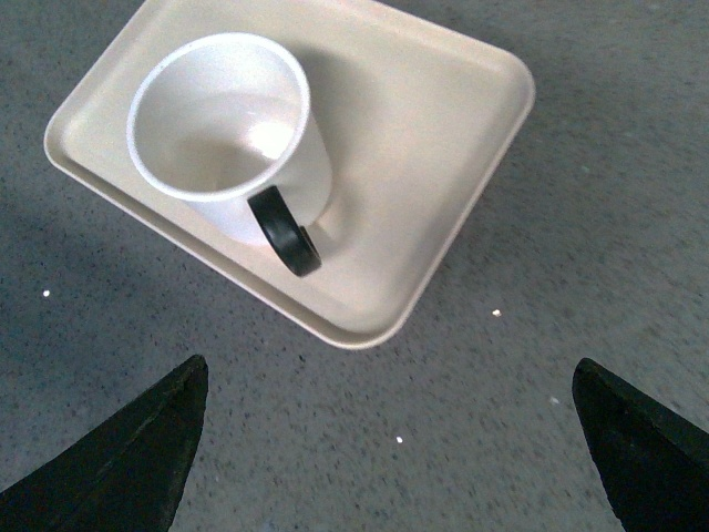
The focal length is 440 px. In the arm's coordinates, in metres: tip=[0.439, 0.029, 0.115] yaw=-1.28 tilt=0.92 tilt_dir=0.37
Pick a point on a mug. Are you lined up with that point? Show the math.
Mug: pixel (223, 133)
Spot straight below the gripper: (394, 420)
Gap right in the image ≈ -0.111 m
Gap up in the image ≈ 0.179 m
Image right, in the arm's axes = (cos(yaw), sin(yaw)) = (cos(-1.28), sin(-1.28)) = (0.287, -0.958)
Image up, in the arm's axes = (-sin(yaw), cos(yaw)) = (0.958, 0.287)
Move = gap right * image right + gap up * image up = -0.111 * (0.287, -0.958) + 0.179 * (0.958, 0.287) = (0.140, 0.158) m
Target = tip + move = (0.439, 0.029) + (0.140, 0.158) = (0.579, 0.187) m
Distance to move = sqrt(0.140^2 + 0.158^2) = 0.211 m
Lined up (within 0.02 m)? 0.211 >= 0.02, so no
